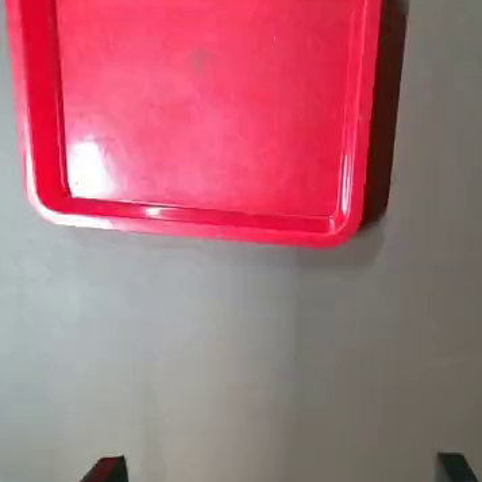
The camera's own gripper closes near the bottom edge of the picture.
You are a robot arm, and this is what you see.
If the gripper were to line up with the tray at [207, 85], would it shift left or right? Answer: left
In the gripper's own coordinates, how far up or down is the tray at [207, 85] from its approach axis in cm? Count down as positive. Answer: -19.3
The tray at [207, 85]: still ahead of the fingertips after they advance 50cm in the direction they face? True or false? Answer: False.
